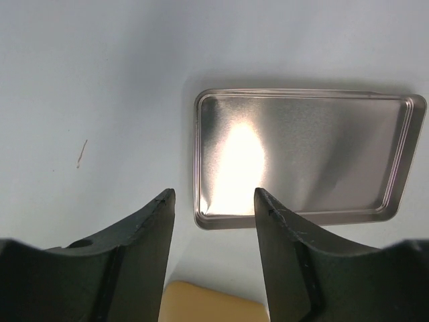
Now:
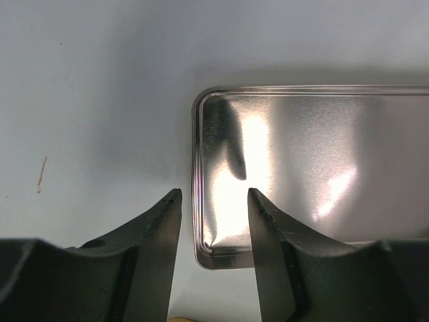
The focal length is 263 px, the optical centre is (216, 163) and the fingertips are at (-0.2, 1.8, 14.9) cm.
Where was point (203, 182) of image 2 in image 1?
[201, 162]
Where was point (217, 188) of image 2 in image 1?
[213, 167]
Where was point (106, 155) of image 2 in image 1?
[131, 138]
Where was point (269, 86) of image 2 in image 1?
[257, 89]
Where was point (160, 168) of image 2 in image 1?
[169, 150]
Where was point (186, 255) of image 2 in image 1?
[185, 222]
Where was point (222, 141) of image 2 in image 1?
[218, 132]
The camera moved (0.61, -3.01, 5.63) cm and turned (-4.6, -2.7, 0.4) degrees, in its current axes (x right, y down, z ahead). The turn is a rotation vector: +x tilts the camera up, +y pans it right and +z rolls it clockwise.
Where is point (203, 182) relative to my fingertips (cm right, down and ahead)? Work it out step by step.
In image 1: (201, 162)
Lens distortion: small
With the camera's turn undone = (201, 162) rotated by (4.6, 2.7, -0.4) degrees = (213, 141)
Disparity in y = 141 - 182 = -41 px
Pixels from centre = 141 - 163 = -22 px
Depth = (focal length * move down - pixels from centre * move ahead) / disparity = (263 * (-3.01) - (-22) * 5.63) / (-41) = (-791.63 - (-123.86)) / (-41) = -667.77 / (-41) = 16.3 cm
Right of the camera = (x - centre x) * depth / focal length = (203 - 216) * 16.3 / 263 = -0.8 cm
Down from the camera = (y - centre y) * depth / focal length = (182 - 163) * 16.3 / 263 = 1.2 cm
Offset = (right, down, depth) - fingertips = (-0.8, 1.2, 16.3) - (-0.2, 1.8, 14.9) = (-0.6, -0.6, 1.4) cm
Is that point where the fingertips would close? maybe
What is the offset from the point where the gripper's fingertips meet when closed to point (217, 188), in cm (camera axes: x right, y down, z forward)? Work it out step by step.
In image 1: (213, 167)
Lens distortion: small
With the camera's turn undone = (213, 167) rotated by (4.6, 2.7, -0.4) degrees = (225, 146)
Disparity in y = 146 - 188 = -42 px
Pixels from centre = 146 - 163 = -17 px
Depth = (focal length * move down - pixels from centre * move ahead) / disparity = (263 * (-3.01) - (-17) * 5.63) / (-42) = (-791.63 - (-95.71)) / (-42) = -695.92 / (-42) = 16.6 cm
Right of the camera = (x - centre x) * depth / focal length = (217 - 216) * 16.6 / 263 = 0.1 cm
Down from the camera = (y - centre y) * depth / focal length = (188 - 163) * 16.6 / 263 = 1.6 cm
Offset = (right, down, depth) - fingertips = (0.1, 1.6, 16.6) - (-0.2, 1.8, 14.9) = (0.3, -0.2, 1.7) cm
Is that point where the fingertips would close? maybe
